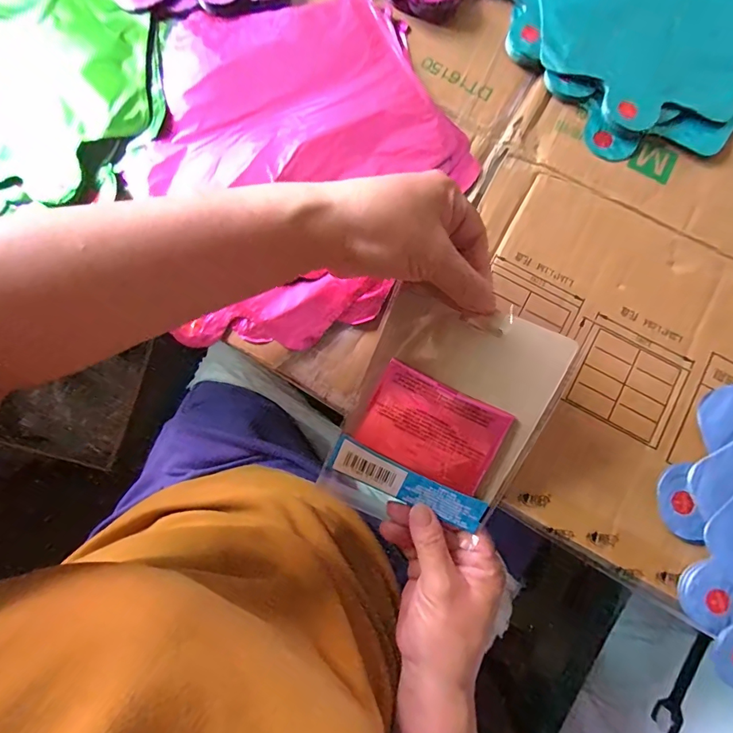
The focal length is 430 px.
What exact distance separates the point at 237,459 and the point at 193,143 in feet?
1.01

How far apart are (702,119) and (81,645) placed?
516mm

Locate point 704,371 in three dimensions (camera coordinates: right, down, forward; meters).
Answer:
(0.246, 0.004, 0.315)

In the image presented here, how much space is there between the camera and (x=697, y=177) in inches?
13.48

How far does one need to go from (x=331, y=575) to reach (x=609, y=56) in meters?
0.47

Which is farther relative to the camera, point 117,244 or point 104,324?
point 104,324

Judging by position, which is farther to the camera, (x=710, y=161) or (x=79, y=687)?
(x=710, y=161)

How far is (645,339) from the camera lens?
319 mm

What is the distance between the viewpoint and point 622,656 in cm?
52.5

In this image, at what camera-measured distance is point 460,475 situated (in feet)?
0.95

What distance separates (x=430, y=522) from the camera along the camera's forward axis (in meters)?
0.30

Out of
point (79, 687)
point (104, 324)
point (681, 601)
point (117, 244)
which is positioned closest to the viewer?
point (79, 687)

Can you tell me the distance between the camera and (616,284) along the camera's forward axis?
326mm

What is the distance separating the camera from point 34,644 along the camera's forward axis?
0.500 feet

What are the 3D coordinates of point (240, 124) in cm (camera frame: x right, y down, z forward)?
(-9.8, -18.9, 33.8)

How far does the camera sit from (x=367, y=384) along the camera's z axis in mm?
302

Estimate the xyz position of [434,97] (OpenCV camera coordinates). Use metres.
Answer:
(0.056, -0.221, 0.355)

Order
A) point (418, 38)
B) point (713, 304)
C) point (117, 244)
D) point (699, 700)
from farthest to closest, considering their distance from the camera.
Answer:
point (699, 700) → point (418, 38) → point (713, 304) → point (117, 244)

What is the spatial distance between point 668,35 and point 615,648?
0.66 metres

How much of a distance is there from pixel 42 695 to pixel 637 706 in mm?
597

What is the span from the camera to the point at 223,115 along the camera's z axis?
342 millimetres

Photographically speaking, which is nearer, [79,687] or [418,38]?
[79,687]

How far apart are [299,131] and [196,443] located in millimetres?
331
